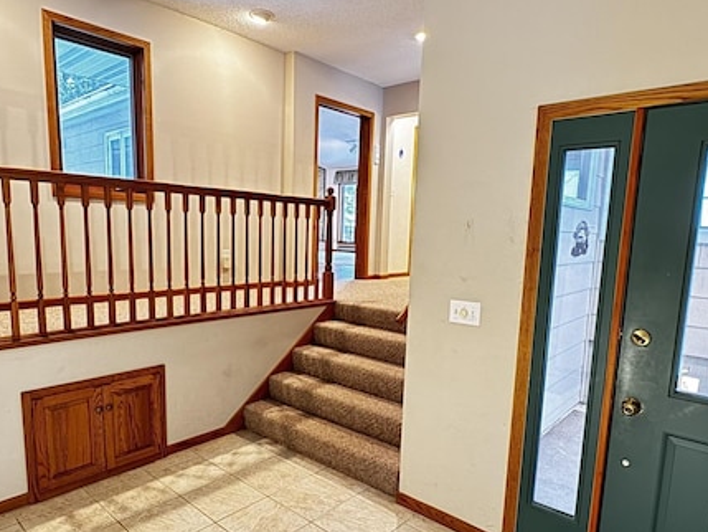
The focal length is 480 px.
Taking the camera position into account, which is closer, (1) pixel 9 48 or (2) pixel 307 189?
(1) pixel 9 48

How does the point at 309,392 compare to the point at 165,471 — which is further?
the point at 309,392

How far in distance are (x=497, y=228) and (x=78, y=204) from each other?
3.16 m

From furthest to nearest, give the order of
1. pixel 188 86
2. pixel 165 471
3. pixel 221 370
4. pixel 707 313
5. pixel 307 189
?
1. pixel 307 189
2. pixel 188 86
3. pixel 221 370
4. pixel 165 471
5. pixel 707 313

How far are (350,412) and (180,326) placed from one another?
130 centimetres

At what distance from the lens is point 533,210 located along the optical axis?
6.97ft

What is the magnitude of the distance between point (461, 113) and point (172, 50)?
2.92 meters

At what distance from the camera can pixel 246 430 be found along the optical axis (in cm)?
359

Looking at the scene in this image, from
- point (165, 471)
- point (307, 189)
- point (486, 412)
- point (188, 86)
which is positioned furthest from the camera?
point (307, 189)

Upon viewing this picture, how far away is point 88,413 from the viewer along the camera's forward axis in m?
2.69

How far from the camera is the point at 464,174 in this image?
233 centimetres

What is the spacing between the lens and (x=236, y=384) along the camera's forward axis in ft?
11.7

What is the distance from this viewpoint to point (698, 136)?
1.77 m

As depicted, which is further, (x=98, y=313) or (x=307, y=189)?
(x=307, y=189)

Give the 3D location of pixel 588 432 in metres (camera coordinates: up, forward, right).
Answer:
(-0.71, 2.02, 0.98)

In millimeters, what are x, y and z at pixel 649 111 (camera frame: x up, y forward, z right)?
(560, 1872, 1083)

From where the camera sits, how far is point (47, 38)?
3410 millimetres

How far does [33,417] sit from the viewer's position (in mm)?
2462

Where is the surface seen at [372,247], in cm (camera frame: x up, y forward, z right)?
(22, 623, 21)

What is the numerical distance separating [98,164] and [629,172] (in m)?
3.74

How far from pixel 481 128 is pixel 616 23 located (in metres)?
0.60

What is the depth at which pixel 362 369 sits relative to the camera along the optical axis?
3.50m

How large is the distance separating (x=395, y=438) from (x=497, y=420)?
3.12 ft
